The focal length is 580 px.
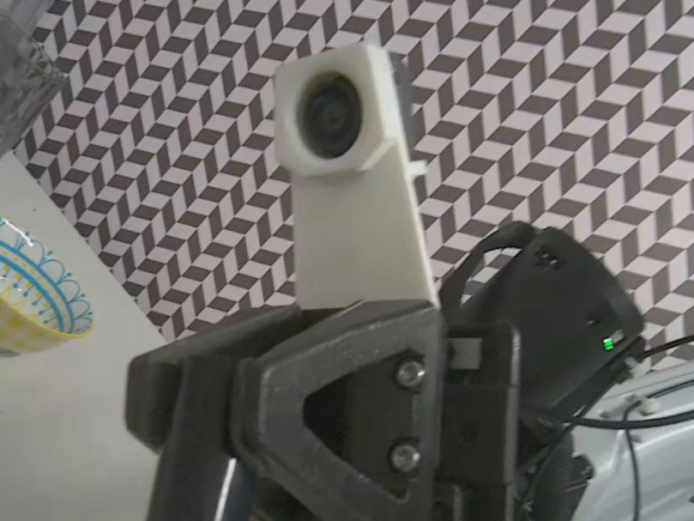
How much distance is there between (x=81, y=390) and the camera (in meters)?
0.46

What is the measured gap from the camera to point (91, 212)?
75.4cm

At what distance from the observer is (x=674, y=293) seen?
0.71 metres

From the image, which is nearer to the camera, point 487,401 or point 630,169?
point 487,401

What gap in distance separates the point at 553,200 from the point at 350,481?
2.093ft

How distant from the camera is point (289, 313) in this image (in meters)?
0.18

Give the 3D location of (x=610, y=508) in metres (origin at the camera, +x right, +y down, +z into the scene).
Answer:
(0.158, 0.144, 0.366)

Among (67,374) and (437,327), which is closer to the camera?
(437,327)

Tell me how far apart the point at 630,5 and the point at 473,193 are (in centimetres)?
21.6

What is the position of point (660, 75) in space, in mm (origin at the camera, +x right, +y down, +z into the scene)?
(308, -165, 713)

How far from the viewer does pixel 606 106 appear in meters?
0.72

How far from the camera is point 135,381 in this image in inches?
4.67

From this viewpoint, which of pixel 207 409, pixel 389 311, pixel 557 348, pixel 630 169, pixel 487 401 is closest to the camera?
pixel 207 409

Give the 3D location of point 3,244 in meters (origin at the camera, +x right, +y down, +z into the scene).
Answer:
(-0.278, -0.014, 0.442)

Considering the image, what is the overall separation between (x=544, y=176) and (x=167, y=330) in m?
0.48

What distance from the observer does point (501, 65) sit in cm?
72.6

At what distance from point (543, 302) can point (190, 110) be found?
601mm

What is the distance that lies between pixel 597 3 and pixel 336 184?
61.8 cm

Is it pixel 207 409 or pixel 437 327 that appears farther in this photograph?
pixel 437 327

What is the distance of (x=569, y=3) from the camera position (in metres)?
0.72

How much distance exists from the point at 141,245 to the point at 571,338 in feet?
2.03

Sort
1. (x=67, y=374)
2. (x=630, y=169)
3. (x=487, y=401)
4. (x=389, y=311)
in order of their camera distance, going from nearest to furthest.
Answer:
(x=389, y=311)
(x=487, y=401)
(x=67, y=374)
(x=630, y=169)

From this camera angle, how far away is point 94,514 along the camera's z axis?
1.161ft
